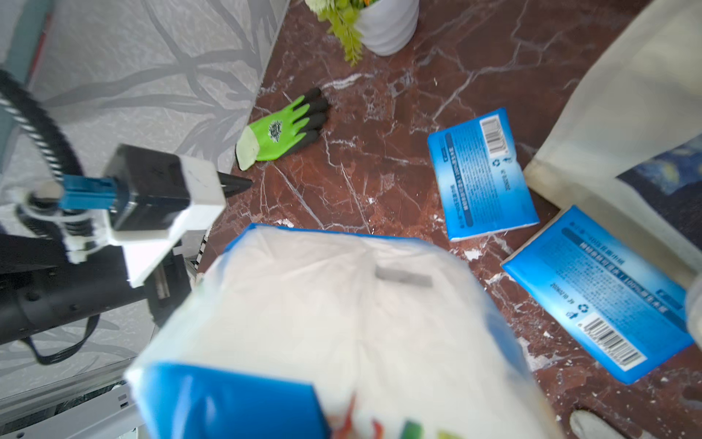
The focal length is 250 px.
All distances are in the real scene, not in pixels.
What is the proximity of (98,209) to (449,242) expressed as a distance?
0.372 metres

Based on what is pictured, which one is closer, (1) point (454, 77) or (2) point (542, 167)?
(2) point (542, 167)

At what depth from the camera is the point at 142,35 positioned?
17.79 inches

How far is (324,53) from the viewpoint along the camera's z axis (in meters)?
0.503

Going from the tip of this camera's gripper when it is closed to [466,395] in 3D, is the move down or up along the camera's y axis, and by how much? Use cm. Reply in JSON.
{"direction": "up", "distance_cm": 1.6}

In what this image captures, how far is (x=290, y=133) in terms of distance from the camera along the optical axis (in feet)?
1.643

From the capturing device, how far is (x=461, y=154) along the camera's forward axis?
0.298 m

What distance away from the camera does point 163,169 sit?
124mm

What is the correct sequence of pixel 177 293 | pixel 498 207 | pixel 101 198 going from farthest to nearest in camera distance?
pixel 498 207
pixel 177 293
pixel 101 198

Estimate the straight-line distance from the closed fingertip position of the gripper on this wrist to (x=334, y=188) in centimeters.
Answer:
38.5

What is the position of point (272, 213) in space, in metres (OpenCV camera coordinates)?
(-0.152, -0.014, 0.531)

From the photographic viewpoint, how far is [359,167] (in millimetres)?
443

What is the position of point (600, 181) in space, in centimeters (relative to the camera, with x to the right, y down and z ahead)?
(25.9, -3.7, 24.7)

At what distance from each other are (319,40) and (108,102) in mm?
413

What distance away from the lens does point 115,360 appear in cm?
64.4

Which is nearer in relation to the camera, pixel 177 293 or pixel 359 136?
pixel 177 293

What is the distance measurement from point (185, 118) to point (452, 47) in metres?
0.557

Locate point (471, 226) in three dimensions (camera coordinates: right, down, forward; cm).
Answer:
(15.0, 0.6, 28.8)

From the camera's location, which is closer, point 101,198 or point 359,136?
point 101,198

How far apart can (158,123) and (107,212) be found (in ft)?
1.700

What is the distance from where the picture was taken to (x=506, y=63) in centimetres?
34.9

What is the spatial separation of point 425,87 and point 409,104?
34mm

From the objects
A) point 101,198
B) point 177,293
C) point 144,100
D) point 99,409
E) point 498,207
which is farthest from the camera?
point 144,100

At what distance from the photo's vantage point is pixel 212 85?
0.577m

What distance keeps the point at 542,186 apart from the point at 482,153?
0.098 metres

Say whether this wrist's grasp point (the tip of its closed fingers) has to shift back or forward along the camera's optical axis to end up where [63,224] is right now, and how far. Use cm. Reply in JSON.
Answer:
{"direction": "forward", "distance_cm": 3.0}

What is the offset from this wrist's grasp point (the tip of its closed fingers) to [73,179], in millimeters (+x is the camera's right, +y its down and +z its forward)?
(-120, -68, 14)
